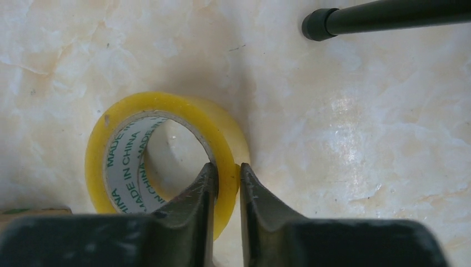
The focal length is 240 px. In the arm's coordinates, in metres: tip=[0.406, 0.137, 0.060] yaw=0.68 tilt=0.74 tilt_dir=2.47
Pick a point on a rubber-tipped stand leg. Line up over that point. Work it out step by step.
Rubber-tipped stand leg: at (317, 24)
Where the gripper would land: (229, 168)
Error right in the picture ≈ 0.051 m
Error up in the picture ≈ 0.087 m
Picture right, in the arm's axes = (cos(yaw), sin(yaw)) = (cos(0.68), sin(0.68)) = (0.778, 0.629)
Picture up, in the arm's axes = (-sin(yaw), cos(yaw)) = (-0.629, 0.778)
Move = error right × picture right + error up × picture up = 0.051 × (0.778, 0.629) + 0.087 × (-0.629, 0.778) = (-0.015, 0.100) m
Goal = tip + move = (0.406, 0.137) + (-0.015, 0.100) = (0.391, 0.237) m
Length of the move = √((-0.015)² + 0.100²) = 0.101 m
Lined up already (within 0.02 m)? 0.101 ≥ 0.02, so no
